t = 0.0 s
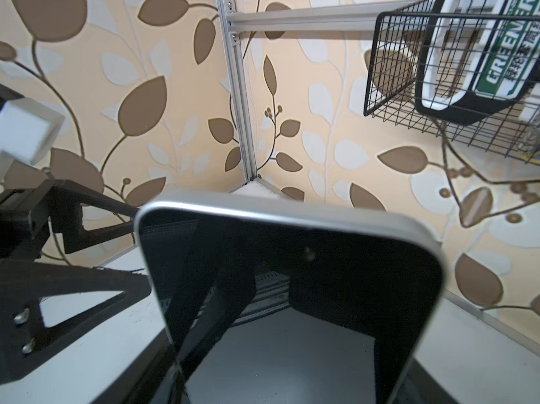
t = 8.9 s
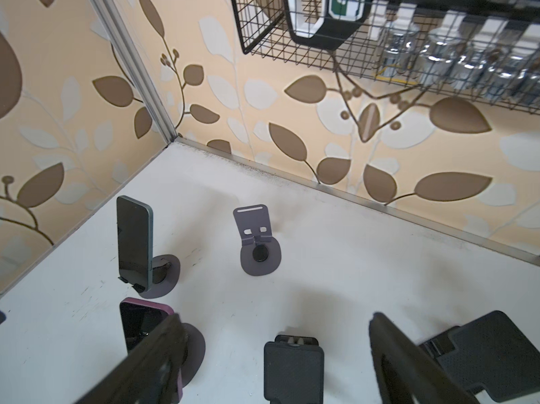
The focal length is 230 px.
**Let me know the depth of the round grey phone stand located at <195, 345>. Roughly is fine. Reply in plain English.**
Roughly 0.38 metres.

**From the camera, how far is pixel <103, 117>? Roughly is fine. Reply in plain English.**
Maybe 0.59 metres.

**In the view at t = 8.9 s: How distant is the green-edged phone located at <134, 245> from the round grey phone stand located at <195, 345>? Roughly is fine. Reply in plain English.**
Looks like 0.18 metres.

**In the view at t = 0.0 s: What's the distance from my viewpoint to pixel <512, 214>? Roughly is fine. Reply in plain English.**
About 0.32 metres from the camera.

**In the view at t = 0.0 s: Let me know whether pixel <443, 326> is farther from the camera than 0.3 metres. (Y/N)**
Y

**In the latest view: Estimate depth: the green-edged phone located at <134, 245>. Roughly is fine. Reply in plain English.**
0.38 metres, roughly.

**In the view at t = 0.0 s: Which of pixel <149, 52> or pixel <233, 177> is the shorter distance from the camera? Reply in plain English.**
Pixel <149, 52>, by the look of it.

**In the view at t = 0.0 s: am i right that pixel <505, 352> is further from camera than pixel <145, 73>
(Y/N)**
N

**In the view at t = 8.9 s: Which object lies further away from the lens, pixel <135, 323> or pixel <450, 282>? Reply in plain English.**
Pixel <450, 282> is further.

